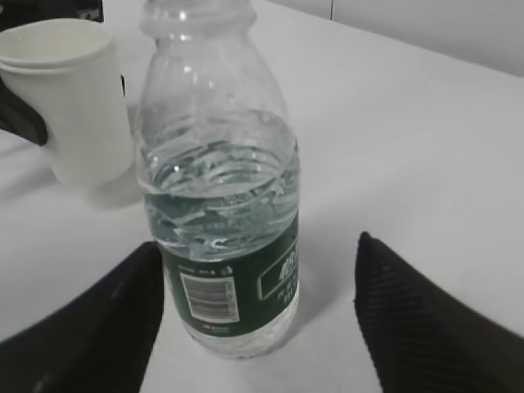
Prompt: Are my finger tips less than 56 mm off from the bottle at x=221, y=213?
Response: yes

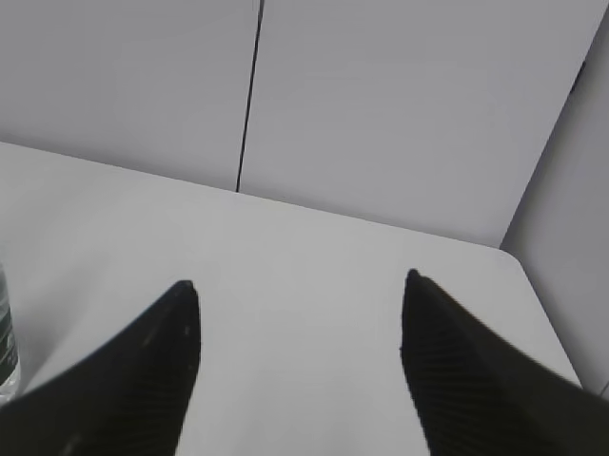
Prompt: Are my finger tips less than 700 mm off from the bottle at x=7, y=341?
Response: yes

